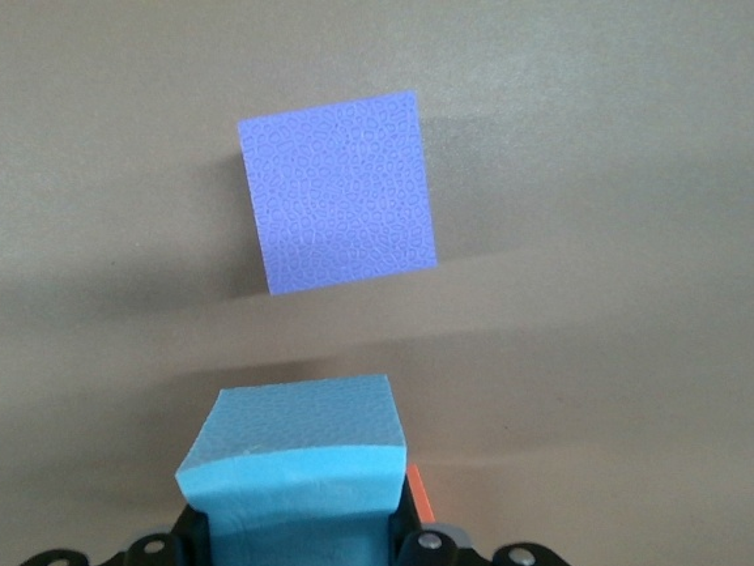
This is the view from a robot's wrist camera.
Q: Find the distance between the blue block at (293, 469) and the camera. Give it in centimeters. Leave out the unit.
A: 12.5
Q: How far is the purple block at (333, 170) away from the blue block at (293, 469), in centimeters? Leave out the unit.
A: 9.6
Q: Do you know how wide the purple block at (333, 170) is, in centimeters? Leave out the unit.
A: 5.8
